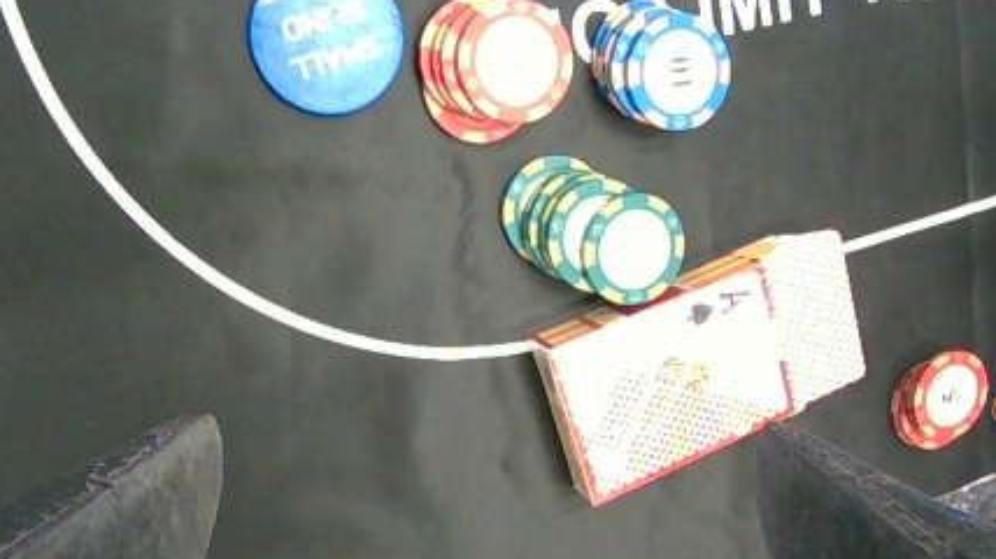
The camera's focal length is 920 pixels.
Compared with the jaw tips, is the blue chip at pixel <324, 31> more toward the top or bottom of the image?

top

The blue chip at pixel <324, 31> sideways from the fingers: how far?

left 5 cm

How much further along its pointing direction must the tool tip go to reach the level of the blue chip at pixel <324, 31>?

18 cm

